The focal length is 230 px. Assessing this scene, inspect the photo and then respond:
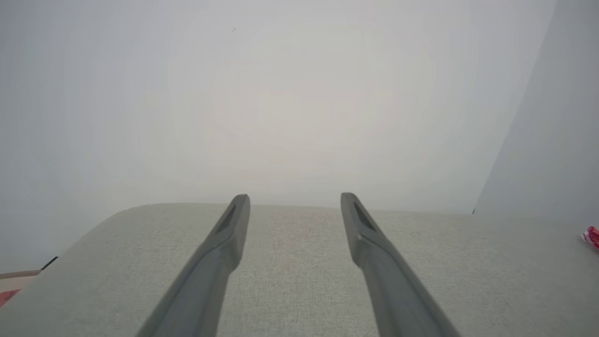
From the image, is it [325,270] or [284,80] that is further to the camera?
[284,80]

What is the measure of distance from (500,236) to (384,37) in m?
0.452

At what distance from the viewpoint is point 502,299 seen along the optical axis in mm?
269

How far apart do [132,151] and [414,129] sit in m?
0.733

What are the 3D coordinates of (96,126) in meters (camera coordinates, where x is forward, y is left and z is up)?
(0.537, 0.487, 0.084)

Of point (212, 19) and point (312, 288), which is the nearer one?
point (312, 288)

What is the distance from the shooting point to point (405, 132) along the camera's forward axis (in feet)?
2.001

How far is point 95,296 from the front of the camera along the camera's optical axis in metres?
0.254

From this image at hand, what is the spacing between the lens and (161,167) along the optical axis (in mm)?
594

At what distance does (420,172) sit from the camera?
66.1 cm

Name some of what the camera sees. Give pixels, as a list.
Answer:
- garment (592, 236)

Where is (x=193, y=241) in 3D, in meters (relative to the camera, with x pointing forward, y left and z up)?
(0.347, 0.160, -0.123)

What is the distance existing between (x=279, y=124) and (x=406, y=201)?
0.448 metres

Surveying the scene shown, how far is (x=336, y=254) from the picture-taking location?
1.084 feet

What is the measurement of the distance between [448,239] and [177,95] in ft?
2.035

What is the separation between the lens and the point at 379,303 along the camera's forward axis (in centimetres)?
6.4

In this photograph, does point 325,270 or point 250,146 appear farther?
point 250,146

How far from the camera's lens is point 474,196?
71.1 centimetres
